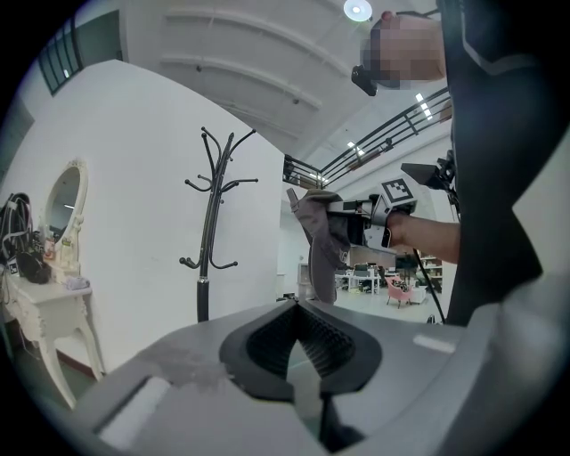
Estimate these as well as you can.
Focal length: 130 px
- range to the coat stand seen at (203, 298): 45.9 cm
- the spot at (394, 174) depth: 188.6 cm
- estimated depth of the spot at (184, 225): 70.1 cm
- camera range gap the spot at (361, 185) over the spot at (195, 123): 169.9 cm
